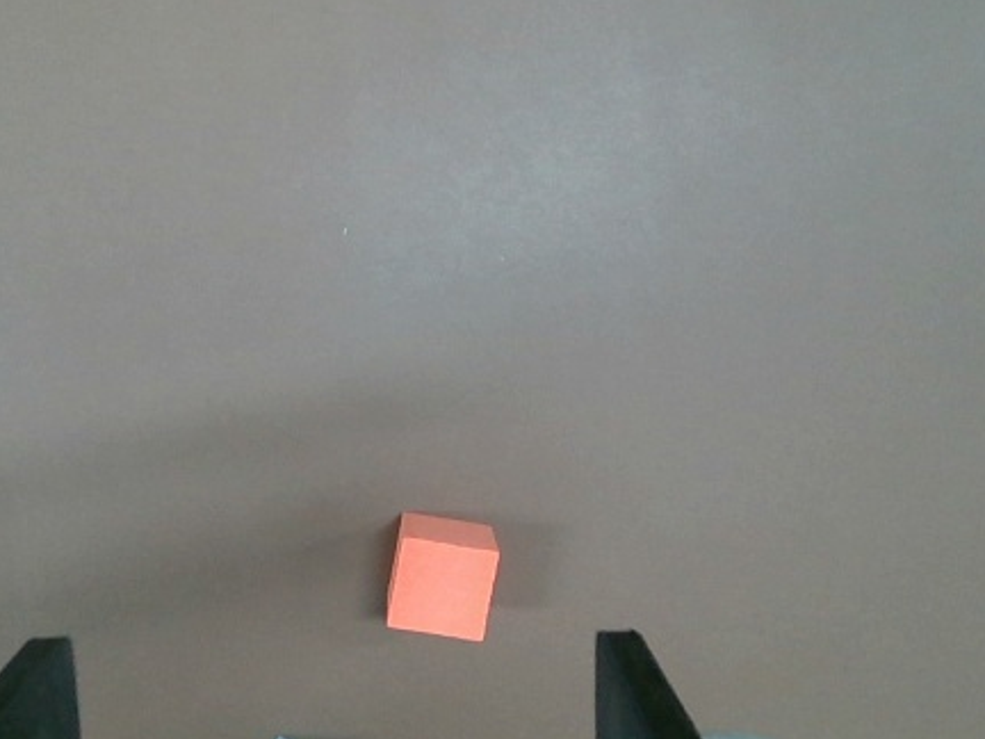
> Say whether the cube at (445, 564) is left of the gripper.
no
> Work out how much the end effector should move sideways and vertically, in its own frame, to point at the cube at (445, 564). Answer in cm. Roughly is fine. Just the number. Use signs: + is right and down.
(4, 14)
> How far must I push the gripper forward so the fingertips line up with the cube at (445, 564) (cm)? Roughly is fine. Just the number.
37
